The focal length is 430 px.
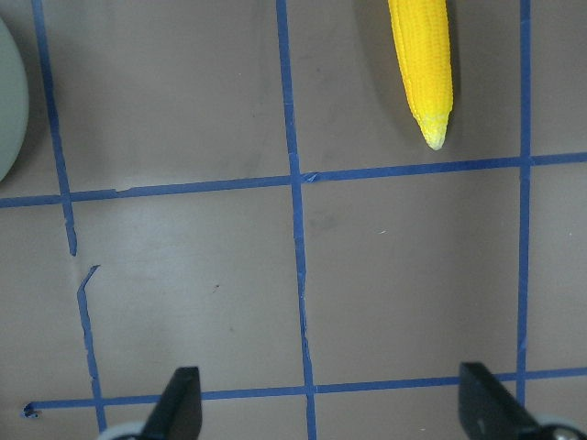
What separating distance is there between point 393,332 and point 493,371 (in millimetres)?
125

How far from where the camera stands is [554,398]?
1.603ft

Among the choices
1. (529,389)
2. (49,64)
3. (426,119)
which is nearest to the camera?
(426,119)

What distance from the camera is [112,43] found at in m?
0.423

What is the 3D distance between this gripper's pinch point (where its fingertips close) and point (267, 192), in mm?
305

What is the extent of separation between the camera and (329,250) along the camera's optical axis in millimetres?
460

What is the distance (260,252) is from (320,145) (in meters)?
0.131

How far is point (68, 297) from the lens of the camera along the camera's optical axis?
47.5cm

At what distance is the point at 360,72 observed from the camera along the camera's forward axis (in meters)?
0.425

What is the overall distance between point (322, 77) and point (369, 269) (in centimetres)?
20.7

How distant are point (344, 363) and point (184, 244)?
224mm

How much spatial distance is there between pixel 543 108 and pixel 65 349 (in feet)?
1.900

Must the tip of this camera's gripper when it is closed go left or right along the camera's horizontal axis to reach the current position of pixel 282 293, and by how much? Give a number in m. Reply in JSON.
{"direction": "left", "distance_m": 0.025}

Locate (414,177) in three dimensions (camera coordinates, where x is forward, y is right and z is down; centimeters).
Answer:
(44.3, 12.4, -4.6)

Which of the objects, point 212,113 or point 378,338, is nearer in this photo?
point 212,113

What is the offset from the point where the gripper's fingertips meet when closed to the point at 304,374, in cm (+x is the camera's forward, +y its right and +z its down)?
(32.8, 0.0, 11.8)

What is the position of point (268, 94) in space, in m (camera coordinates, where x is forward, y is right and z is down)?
(0.430, -0.027, -0.128)

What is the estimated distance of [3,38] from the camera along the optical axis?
39.8 cm

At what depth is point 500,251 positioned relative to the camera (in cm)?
45.7

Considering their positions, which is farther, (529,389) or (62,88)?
(529,389)

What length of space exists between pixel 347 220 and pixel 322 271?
0.205ft

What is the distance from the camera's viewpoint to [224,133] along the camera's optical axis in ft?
1.437

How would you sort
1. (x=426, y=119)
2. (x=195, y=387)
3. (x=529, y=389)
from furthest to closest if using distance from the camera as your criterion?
(x=529, y=389)
(x=426, y=119)
(x=195, y=387)

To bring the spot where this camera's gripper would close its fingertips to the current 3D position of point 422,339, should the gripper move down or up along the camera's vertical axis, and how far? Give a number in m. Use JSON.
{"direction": "down", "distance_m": 0.075}

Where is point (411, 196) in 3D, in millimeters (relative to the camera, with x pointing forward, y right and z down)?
(447, 122, -26)

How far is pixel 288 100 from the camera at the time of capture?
0.431 meters
